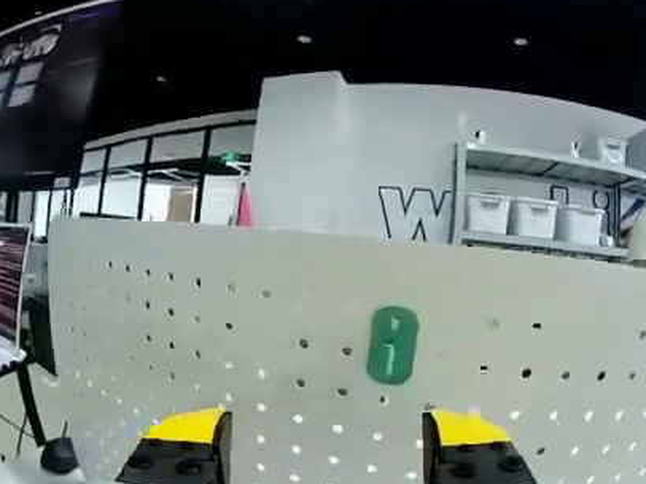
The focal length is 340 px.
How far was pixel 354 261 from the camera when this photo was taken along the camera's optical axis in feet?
0.58

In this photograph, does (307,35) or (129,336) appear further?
(307,35)

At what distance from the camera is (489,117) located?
7.975 ft

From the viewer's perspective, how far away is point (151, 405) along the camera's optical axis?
22.6 centimetres

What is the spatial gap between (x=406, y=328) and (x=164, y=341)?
17.0 cm

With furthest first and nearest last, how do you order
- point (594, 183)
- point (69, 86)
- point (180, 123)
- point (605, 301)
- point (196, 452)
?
1. point (180, 123)
2. point (594, 183)
3. point (69, 86)
4. point (605, 301)
5. point (196, 452)

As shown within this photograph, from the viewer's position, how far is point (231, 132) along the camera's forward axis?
3.76m

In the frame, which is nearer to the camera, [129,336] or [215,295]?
[215,295]

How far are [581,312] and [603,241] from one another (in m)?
2.49

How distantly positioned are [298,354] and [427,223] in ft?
8.28

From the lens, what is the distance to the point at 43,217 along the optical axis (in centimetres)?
370.1

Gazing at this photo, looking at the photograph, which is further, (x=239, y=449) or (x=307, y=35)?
(x=307, y=35)

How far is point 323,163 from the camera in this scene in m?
2.67

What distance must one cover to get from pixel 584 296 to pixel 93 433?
453 millimetres

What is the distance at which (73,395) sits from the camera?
0.897ft

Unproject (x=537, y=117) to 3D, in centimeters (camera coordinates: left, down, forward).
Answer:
(-180.6, -107.9, 230.1)

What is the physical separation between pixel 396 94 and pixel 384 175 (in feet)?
2.46

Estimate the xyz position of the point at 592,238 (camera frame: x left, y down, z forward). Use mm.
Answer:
(-1785, -48, 1711)

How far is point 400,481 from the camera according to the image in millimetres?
164

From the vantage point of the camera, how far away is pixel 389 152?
8.717ft

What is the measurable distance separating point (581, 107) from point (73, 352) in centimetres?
345.4

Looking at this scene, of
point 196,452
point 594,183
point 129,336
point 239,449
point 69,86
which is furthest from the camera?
point 594,183

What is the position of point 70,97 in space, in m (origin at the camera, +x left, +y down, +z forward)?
(0.389, -0.228, 0.378)
